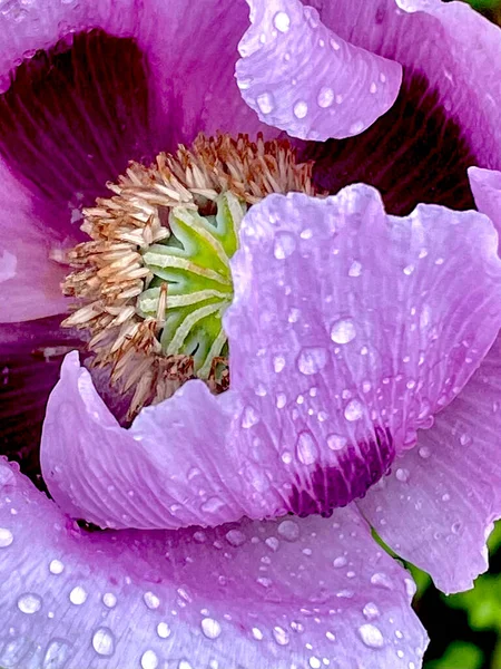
* **the crown of stamen maximum length:** 1.3 in
